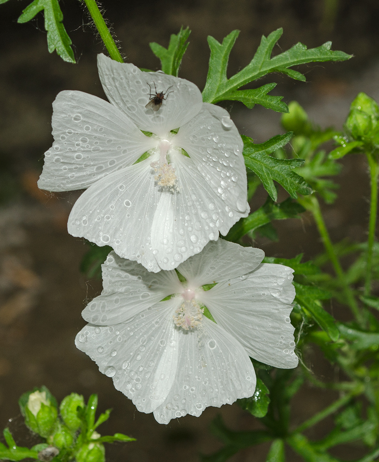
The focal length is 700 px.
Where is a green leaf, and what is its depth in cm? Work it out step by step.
Location: (258, 64)
Opposite edges: (207, 76), (348, 55)
Apparent size = √((348 - 207)² + (76 - 55)²) = 143 px
Real size ≈ 3.5 cm
Distance from the camera = focal length · real size / apparent size = 700 · 3.5 / 143 = 17.1 cm
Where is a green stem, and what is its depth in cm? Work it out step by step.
Location: (330, 251)
Opposite edges: (308, 196), (360, 323)
Apparent size = √((360 - 308)² + (323 - 196)²) = 137 px
Real size ≈ 4.4 cm
Distance from the camera = focal length · real size / apparent size = 700 · 4.4 / 137 = 22.5 cm
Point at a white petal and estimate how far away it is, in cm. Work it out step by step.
Location: (88, 141)
Opposite edges: (37, 183), (127, 117)
Apparent size = √((127 - 37)² + (183 - 117)²) = 112 px
Real size ≈ 2.6 cm
Distance from the camera = focal length · real size / apparent size = 700 · 2.6 / 112 = 16.2 cm
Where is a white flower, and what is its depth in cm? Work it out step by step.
Location: (184, 333)
Opposite edges: (85, 352), (291, 305)
Apparent size = √((291 - 85)² + (352 - 305)²) = 211 px
Real size ≈ 5.2 cm
Distance from the camera = focal length · real size / apparent size = 700 · 5.2 / 211 = 17.3 cm
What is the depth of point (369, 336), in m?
0.208
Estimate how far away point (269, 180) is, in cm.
16.7
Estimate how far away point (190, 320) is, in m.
0.177
